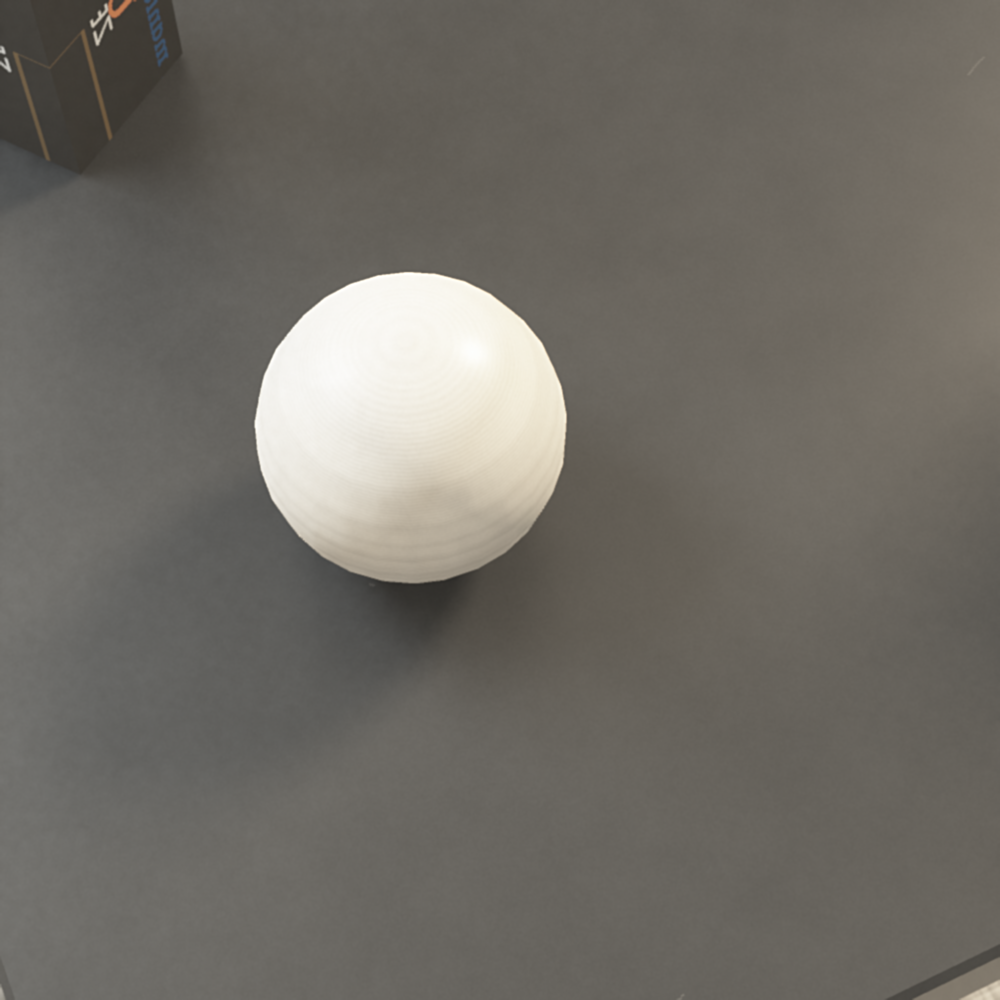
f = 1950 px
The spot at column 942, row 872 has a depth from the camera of 0.406 m.
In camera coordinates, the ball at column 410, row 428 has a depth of 0.388 m.
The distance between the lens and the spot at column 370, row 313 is 0.398 m.
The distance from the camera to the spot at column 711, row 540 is 0.446 m.
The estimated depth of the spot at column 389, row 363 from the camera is 0.391 m.
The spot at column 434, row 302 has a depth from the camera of 0.400 m.
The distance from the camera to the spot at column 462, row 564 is 0.409 m.
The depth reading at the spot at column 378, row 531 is 0.397 m.
